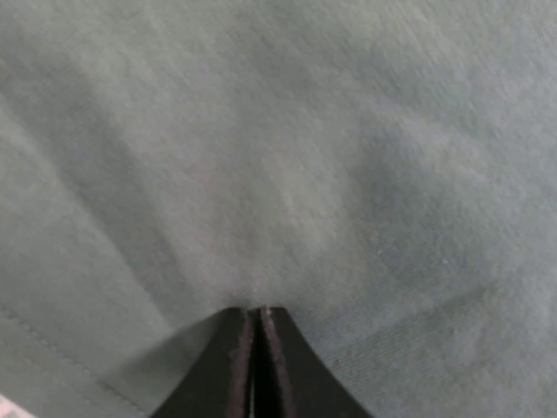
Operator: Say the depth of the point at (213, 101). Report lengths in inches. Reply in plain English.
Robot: Roughly 3.6 inches.
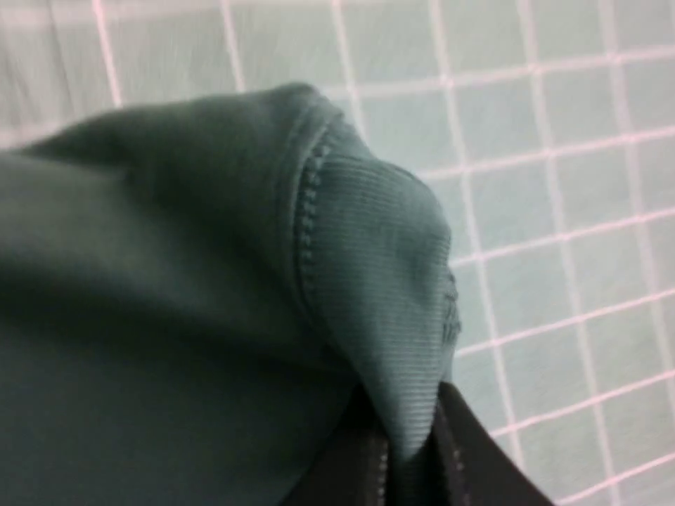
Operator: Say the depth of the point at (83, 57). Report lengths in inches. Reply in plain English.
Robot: Roughly 10.5 inches.
